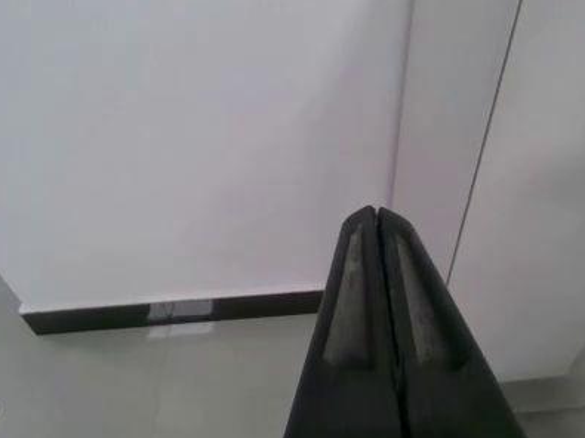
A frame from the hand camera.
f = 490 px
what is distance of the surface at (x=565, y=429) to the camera Approx. 81.2 cm.
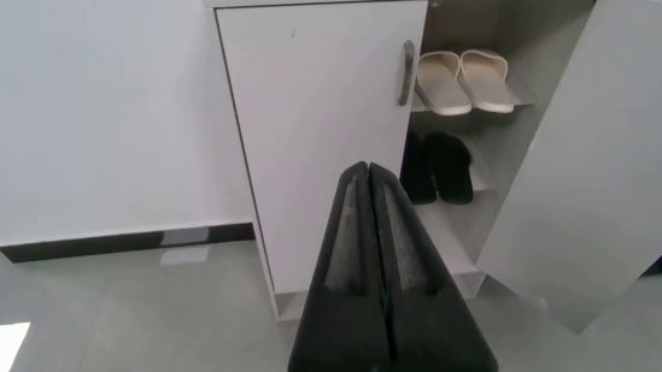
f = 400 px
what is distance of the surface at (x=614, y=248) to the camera Approx. 62.6 cm.
